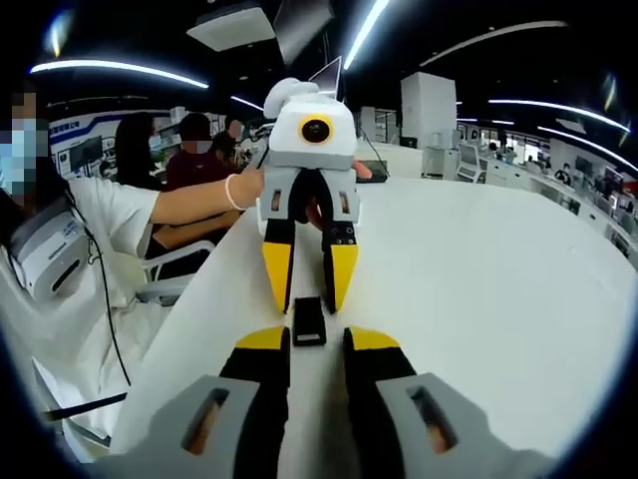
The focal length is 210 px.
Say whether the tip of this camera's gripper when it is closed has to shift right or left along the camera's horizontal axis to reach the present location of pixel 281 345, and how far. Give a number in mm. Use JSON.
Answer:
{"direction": "left", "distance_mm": 28}

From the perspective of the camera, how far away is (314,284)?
0.587 feet

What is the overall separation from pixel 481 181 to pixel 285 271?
344.0 cm

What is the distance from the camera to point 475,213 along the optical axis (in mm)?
315

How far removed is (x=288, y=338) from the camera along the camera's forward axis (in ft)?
0.35

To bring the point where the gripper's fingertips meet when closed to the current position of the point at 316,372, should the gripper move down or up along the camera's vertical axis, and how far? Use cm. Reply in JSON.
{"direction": "down", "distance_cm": 2.2}

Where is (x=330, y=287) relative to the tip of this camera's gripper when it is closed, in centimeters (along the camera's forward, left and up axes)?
(2.5, 0.2, 1.9)

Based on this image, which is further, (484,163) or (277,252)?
(484,163)

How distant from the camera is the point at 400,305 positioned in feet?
0.49

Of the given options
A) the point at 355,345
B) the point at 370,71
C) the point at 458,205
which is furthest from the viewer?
the point at 370,71

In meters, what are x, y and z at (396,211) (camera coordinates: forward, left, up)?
(0.326, -0.127, 0.045)

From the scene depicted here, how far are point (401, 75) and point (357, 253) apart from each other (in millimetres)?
5890

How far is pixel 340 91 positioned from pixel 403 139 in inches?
185.08

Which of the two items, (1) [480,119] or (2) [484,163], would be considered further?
(1) [480,119]

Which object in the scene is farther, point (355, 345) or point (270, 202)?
point (270, 202)

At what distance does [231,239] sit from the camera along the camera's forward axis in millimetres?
262

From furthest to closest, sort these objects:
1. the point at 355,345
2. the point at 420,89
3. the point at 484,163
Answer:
the point at 420,89 > the point at 484,163 > the point at 355,345

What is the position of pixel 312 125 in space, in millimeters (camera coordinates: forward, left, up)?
(151, 5, 91)

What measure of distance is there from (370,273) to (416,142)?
5.07m

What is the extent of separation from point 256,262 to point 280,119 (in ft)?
0.46

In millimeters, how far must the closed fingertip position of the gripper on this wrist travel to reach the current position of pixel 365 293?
47

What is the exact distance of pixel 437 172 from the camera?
12.720 feet

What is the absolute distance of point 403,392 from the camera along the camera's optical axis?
0.05m

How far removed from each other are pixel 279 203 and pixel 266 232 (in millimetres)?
30

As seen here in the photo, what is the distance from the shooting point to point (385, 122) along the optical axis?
194.73 inches

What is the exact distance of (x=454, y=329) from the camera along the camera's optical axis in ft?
0.39

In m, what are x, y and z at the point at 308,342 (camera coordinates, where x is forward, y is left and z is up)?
(0.120, 0.006, -0.065)
